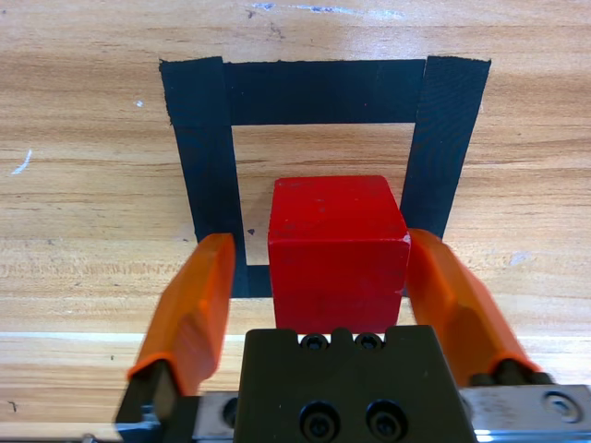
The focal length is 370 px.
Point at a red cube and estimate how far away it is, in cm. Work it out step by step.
Pixel: (339, 248)
Opposite edges: (269, 256), (408, 253)
Size in the image = sqrt((408 - 269)^2 + (256 - 253)^2) = 139 px
Actual size ≈ 3.9 cm
Depth = focal length * actual size / size in the image = 370 * 3.9 / 139 = 10.4 cm
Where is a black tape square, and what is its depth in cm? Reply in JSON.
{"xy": [318, 91], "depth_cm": 11.7}
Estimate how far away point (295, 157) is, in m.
0.130
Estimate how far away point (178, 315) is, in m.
0.099
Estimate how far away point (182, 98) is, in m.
0.119
